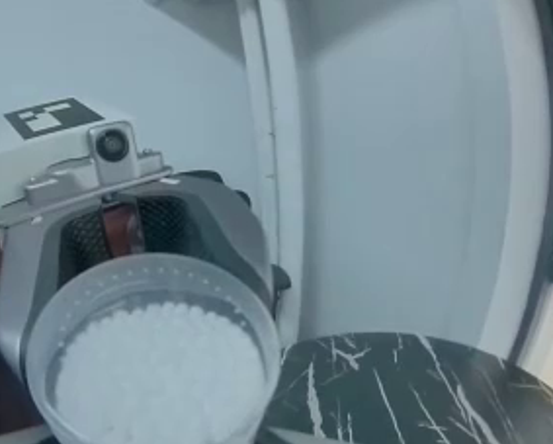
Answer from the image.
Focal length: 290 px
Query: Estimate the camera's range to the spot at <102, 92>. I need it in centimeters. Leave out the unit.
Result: 115.9
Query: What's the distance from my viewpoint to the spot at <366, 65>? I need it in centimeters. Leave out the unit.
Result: 93.9
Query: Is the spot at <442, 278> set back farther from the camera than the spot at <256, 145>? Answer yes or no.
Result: No
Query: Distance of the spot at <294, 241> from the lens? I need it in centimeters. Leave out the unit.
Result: 114.3
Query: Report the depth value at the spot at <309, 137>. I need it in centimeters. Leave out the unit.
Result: 121.2
